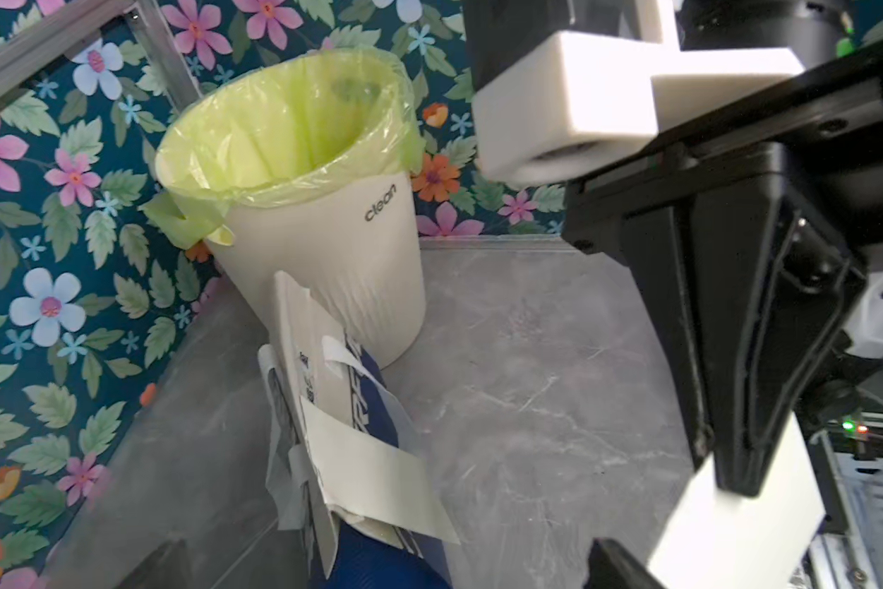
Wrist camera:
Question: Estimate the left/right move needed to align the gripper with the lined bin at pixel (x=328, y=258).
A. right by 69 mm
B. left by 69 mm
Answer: B.

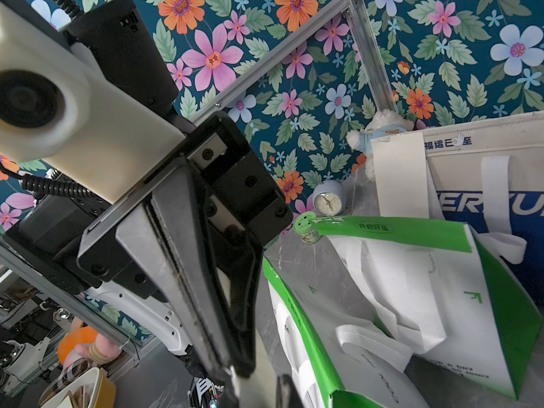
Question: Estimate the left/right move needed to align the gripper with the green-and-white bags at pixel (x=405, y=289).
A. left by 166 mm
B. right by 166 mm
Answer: B.

